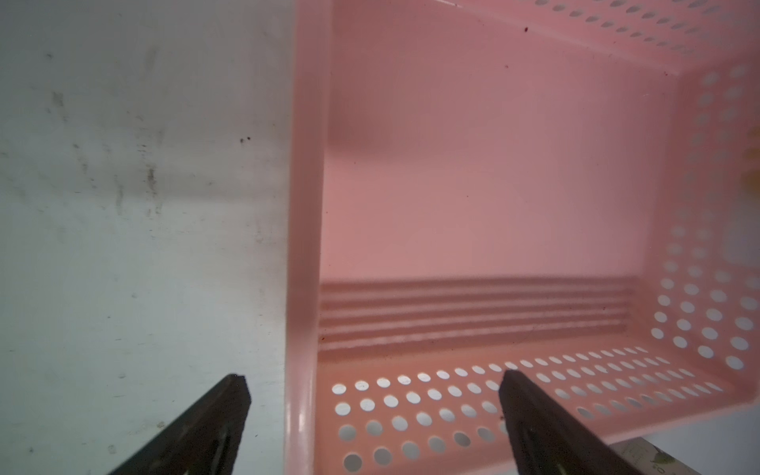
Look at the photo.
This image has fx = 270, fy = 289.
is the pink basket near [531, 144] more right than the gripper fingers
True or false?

True

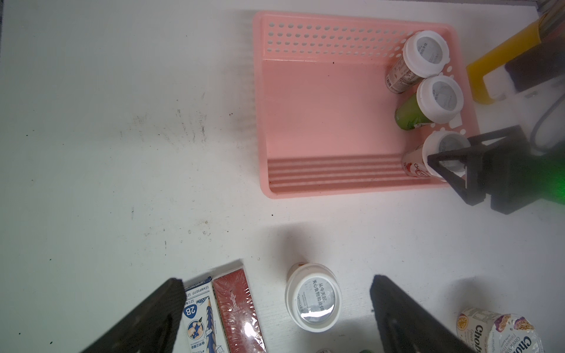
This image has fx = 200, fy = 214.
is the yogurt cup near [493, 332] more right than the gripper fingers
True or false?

True

